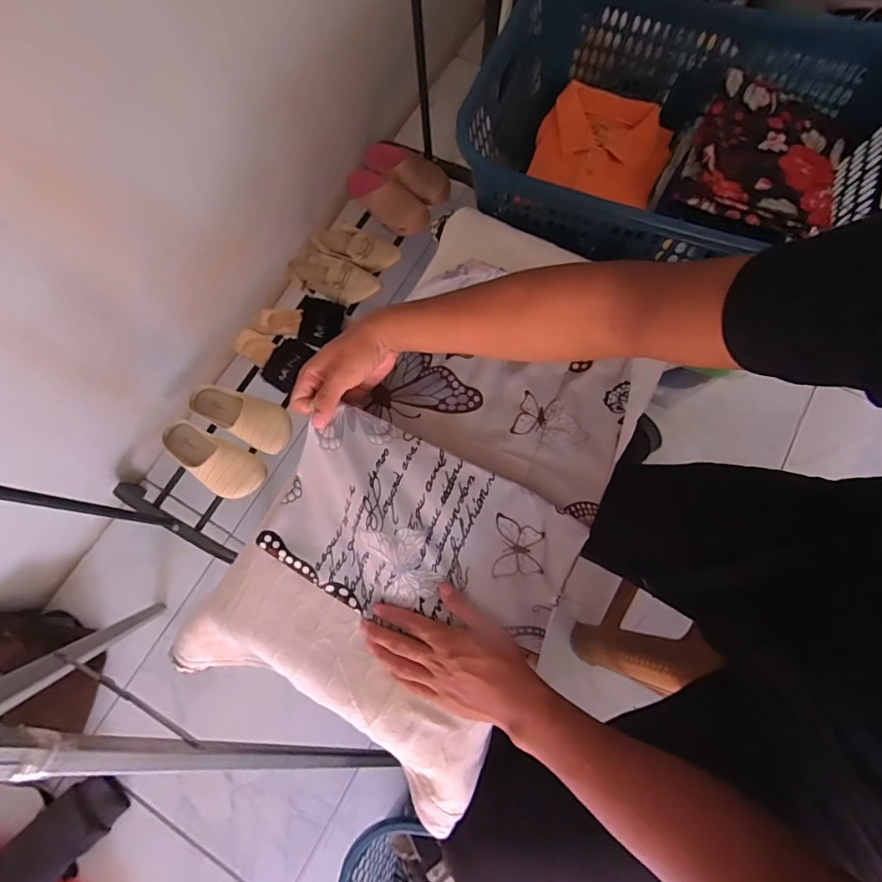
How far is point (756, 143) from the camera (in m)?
0.690
